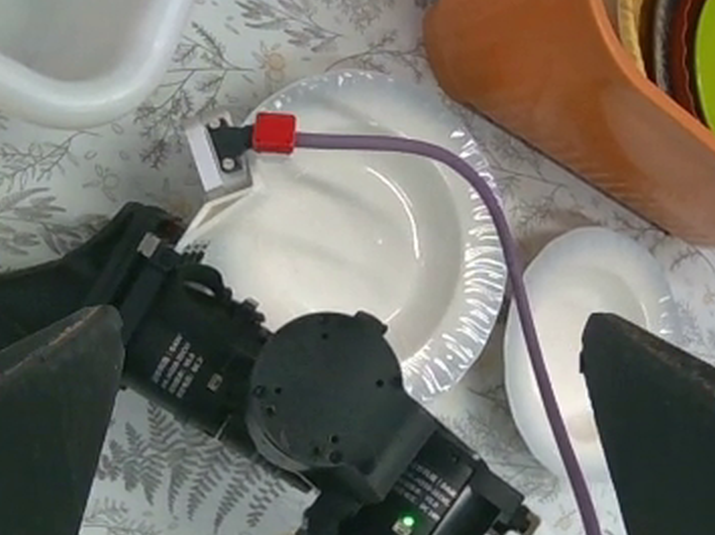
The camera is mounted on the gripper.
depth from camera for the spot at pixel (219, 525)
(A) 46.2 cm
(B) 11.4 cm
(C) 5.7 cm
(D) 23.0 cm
A
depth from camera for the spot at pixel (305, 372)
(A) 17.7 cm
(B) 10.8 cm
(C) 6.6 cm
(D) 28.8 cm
D
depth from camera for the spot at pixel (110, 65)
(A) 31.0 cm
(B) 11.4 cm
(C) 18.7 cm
A
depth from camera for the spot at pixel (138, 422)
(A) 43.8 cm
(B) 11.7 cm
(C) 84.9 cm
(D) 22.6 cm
A
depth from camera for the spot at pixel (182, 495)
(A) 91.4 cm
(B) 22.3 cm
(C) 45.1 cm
C
